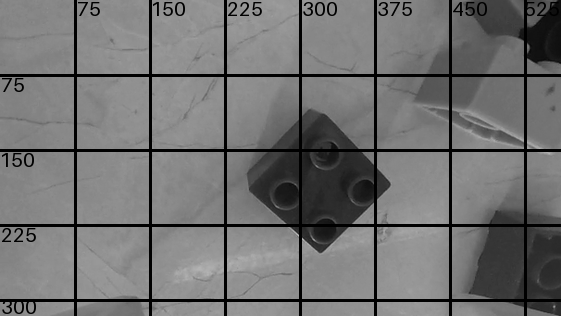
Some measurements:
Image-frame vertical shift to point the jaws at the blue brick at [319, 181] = up
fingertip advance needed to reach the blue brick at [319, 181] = 0.03 m
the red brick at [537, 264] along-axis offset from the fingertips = 0.03 m
